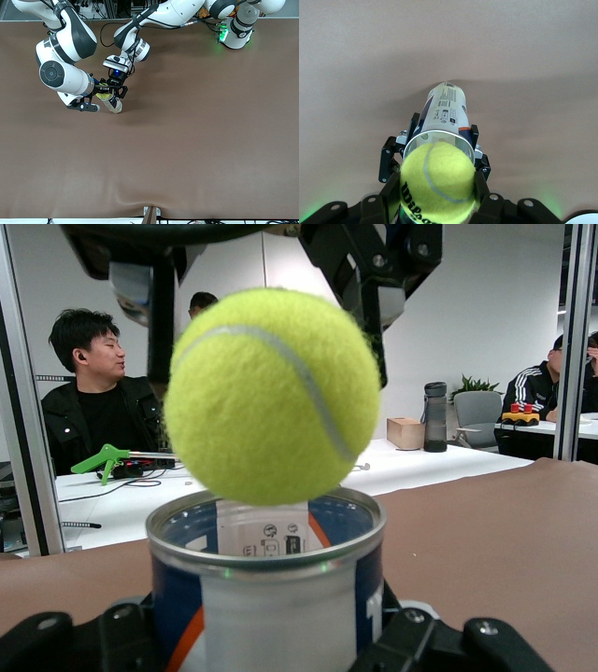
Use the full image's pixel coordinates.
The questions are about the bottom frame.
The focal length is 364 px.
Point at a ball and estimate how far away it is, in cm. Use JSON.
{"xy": [272, 397], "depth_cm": 7.8}
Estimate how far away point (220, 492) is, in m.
0.093
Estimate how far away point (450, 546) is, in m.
0.544
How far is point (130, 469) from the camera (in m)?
1.107
